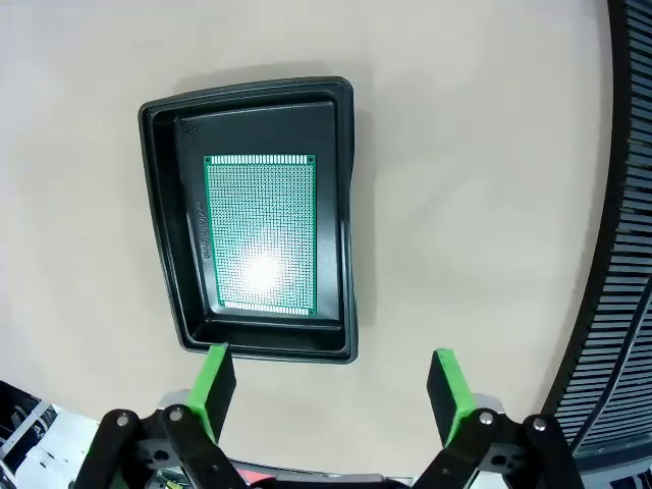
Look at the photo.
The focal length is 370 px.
The point at (326, 418) or the point at (406, 178), farther from camera?
Answer:
point at (326, 418)
Camera distance of the point at (522, 394)? (in m) Just the number.
Answer:
0.278
What distance is the point at (515, 160) from the camera at? (in m) Just the number.
Answer:
0.211
How much extra distance from the camera does the point at (59, 198) have compared with the point at (270, 16)? (in m) Just the number.
Answer:
0.075
Calculate the distance from the point at (522, 394) to the point at (270, 16). (in m) Just the number.
Answer:
0.361
Quick one: depth of the point at (380, 236)? (in m) Just the number.
Answer:
0.245
I need the actual distance from the point at (406, 178) to the point at (326, 418), not the on-screen one. (in m) Just the number.
Answer:
0.227
